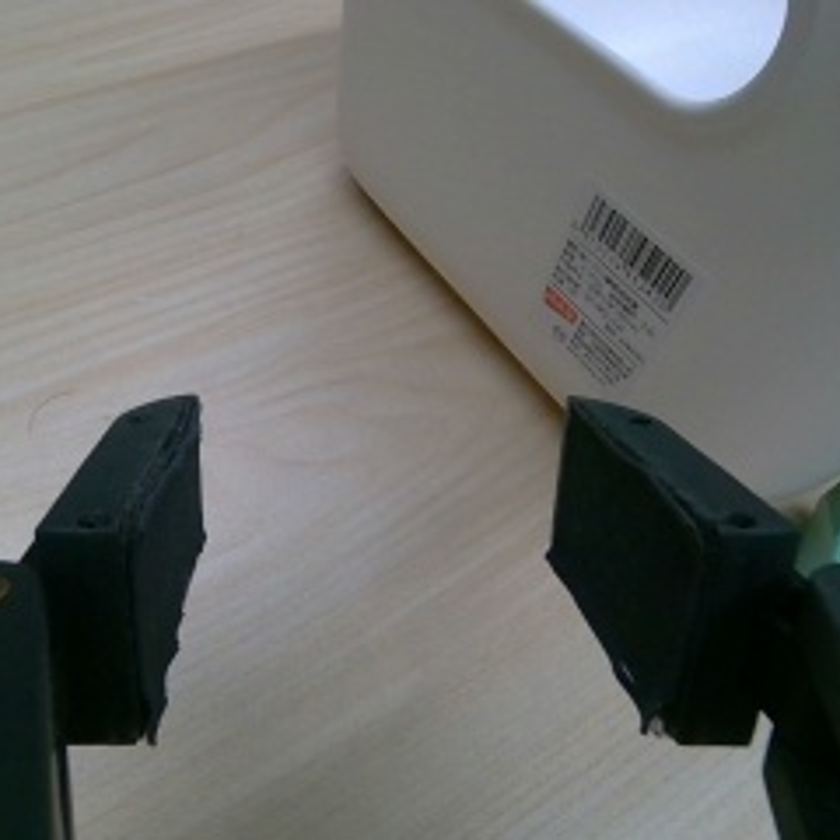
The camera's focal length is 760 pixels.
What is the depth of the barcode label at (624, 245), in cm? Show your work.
Real span ≈ 2.3 cm
Edge pixels: (588, 213), (680, 294)
Span in pixels = sqrt((680 - 588)^2 + (294 - 213)^2) = 123 px
Distance = focal length * real span / span in pixels = 760 * 2.3 / 123 = 14.2 cm
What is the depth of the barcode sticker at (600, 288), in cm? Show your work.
Real span ≈ 2.6 cm
Edge pixels: (560, 260), (663, 333)
Span in pixels = sqrt((663 - 560)^2 + (333 - 260)^2) = 126 px
Distance = focal length * real span / span in pixels = 760 * 2.6 / 126 = 15.7 cm
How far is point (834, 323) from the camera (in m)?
0.119
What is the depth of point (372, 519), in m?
0.171
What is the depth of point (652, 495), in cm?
7.9
